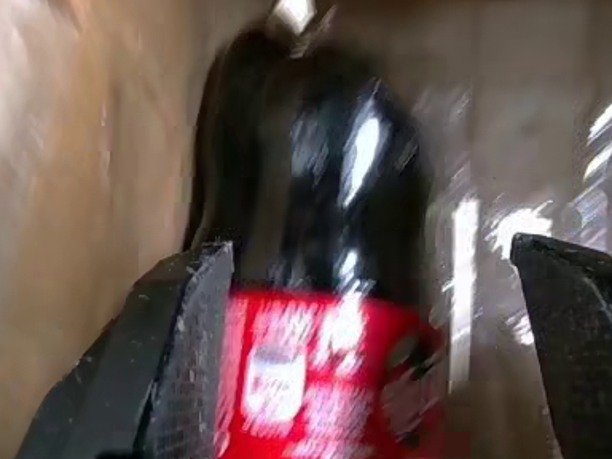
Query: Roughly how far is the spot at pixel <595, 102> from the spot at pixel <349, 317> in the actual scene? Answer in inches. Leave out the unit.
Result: 3.1
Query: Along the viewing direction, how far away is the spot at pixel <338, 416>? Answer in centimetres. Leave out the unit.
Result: 10.7
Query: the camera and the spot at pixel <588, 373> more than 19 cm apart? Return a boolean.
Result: false
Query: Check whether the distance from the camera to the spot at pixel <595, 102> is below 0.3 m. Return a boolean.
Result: true
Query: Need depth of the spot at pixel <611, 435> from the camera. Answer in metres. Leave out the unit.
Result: 0.072
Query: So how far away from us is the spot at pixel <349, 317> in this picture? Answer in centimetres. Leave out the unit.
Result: 11.1
